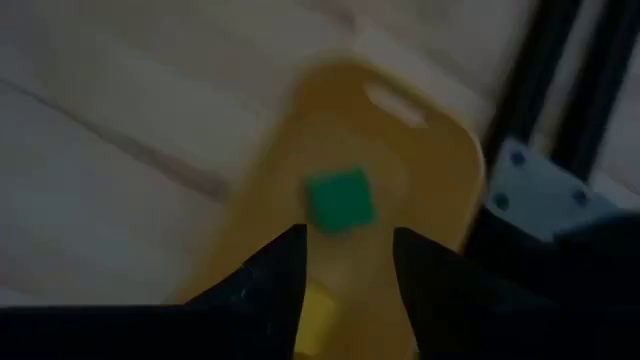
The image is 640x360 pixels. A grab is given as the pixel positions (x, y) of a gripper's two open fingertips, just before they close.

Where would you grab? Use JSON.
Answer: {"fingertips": [[291, 213], [382, 191]]}

